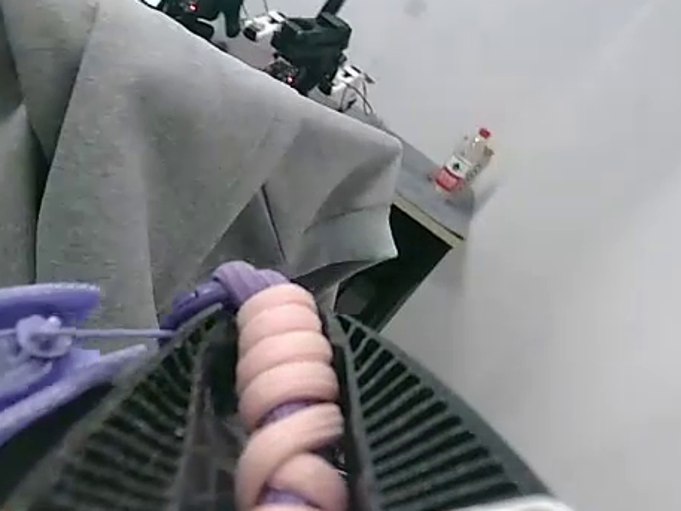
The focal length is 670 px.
Q: Need depth of point 595,361 from the camera.
A: 41.3 inches.
Q: How far is point 130,455 from me, looking through this camera?
A: 3.7 inches.
Q: Along the viewing direction, how far away is point 525,192?
A: 64.0 inches.
Q: What's the range from the camera to point 459,158?
A: 73.9 inches.
Q: Tell me the distance from the viewpoint to point 586,458.
A: 37.3 inches.
Q: Checking: how far is point 586,458 from point 648,206?
A: 18.0 inches.
